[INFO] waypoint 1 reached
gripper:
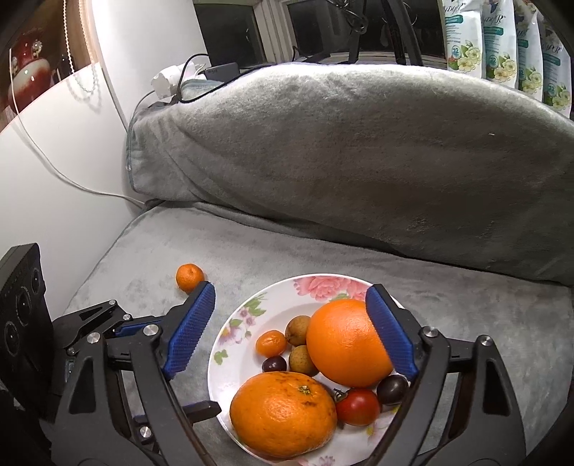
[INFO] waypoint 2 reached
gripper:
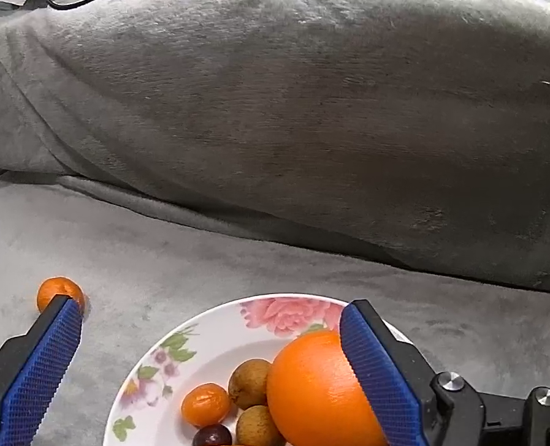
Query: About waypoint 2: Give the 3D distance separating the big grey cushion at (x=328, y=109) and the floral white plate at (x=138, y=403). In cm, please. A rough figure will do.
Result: 20
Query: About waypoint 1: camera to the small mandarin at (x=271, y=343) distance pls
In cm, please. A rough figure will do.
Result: 17
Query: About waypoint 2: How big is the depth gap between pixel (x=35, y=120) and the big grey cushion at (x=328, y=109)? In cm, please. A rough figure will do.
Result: 12
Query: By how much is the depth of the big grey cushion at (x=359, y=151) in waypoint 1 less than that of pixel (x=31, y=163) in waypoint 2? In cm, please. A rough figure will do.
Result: 19
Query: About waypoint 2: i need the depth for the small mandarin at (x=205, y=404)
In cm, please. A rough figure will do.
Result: 19
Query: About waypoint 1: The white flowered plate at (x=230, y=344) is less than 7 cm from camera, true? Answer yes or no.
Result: no
